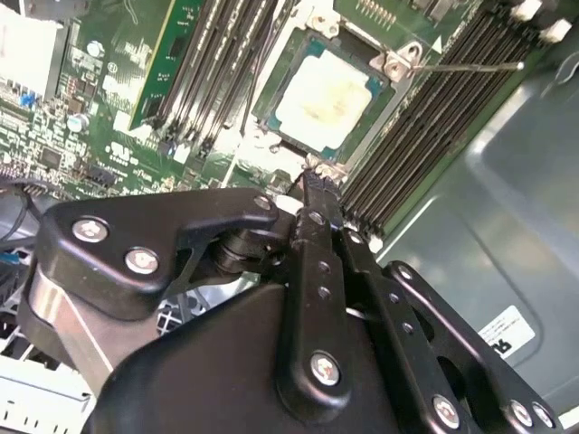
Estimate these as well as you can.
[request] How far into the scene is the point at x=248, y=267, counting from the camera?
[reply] approx. 0.110 metres
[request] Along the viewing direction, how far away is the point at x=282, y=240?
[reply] approx. 0.111 metres
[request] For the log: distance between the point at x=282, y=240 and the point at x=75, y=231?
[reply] approx. 0.059 metres
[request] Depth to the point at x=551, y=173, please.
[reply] approx. 0.162 metres
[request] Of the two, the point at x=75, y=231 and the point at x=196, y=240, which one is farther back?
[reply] the point at x=196, y=240
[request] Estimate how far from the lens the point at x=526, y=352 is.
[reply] approx. 0.135 metres
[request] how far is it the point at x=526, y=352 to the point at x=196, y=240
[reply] approx. 0.130 metres
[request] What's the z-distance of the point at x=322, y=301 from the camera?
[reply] approx. 0.080 metres
